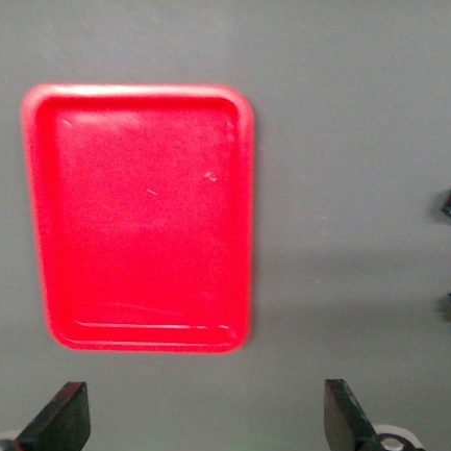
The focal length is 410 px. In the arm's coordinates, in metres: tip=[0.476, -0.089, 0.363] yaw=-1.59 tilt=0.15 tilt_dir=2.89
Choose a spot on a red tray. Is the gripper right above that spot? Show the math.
Red tray: at (141, 169)
Spot straight below the gripper: (234, 237)
Gap right in the picture ~ -0.114 m
Gap up in the picture ~ 0.089 m
Picture right, in the arm's axes = (cos(yaw), sin(yaw)) = (cos(-1.59), sin(-1.59)) = (-0.019, -1.000)
Picture up, in the arm's axes = (-sin(yaw), cos(yaw)) = (1.000, -0.019)
Move = gap right * picture right + gap up * picture up = -0.114 * (-0.019, -1.000) + 0.089 * (1.000, -0.019) = (0.091, 0.112) m
Target = tip + move = (0.476, -0.089) + (0.091, 0.112) = (0.567, 0.023) m
Distance to move = sqrt(0.091**2 + 0.112**2) = 0.144 m
Lined up (within 0.02 m)? 0.144 >= 0.02, so no
